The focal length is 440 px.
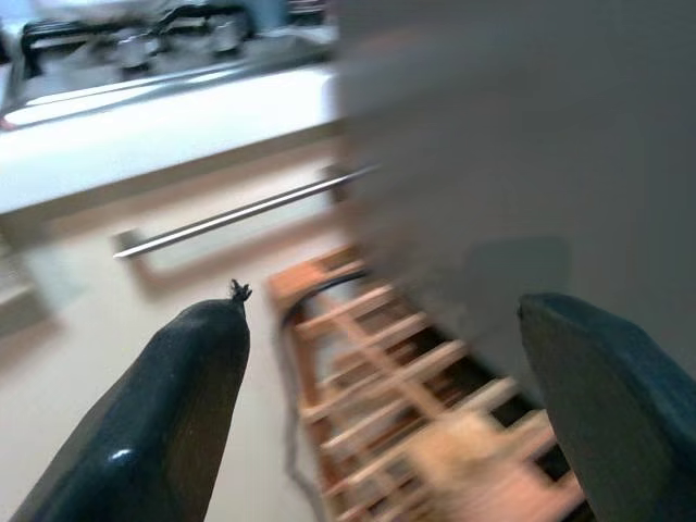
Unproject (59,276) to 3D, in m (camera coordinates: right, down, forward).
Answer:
(-0.200, 0.011, 0.306)

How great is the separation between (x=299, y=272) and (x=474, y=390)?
0.620 feet

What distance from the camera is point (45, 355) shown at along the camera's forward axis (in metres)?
0.33

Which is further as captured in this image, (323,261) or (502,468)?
(323,261)

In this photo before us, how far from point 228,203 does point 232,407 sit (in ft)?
0.92

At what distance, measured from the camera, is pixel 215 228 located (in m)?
0.33

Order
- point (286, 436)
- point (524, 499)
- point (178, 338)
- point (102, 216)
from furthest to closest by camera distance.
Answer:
point (286, 436) > point (102, 216) > point (524, 499) > point (178, 338)

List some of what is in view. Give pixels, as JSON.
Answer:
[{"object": "wooden rack", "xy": [371, 349]}]

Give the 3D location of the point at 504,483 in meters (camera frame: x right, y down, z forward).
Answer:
(0.086, 0.123, 0.245)

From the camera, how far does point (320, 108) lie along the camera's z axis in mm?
352

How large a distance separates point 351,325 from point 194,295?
0.14 meters

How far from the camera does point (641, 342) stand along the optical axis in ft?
0.24

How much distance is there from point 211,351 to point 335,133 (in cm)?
32.4

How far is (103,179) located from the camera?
0.29 meters

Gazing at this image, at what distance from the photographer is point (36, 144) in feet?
0.86

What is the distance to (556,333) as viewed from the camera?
85mm

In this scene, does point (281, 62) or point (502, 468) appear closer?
point (502, 468)

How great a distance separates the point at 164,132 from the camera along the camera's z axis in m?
0.29
